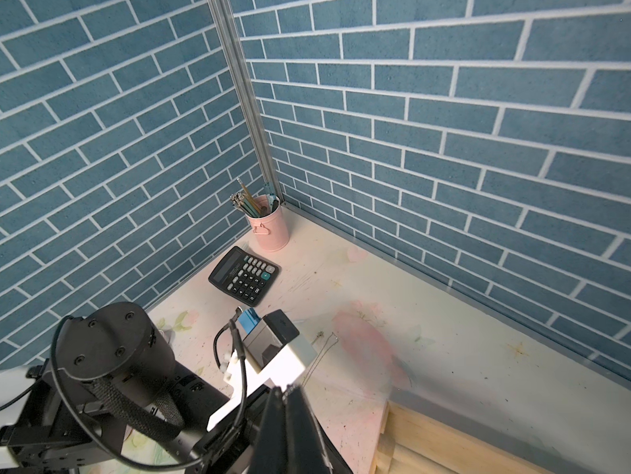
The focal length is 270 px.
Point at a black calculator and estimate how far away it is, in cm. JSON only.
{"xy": [242, 276], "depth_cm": 67.6}
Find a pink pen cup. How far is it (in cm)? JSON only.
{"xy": [269, 228], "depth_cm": 68.2}
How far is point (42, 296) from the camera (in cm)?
59.0
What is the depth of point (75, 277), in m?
0.620
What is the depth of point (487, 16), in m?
0.296
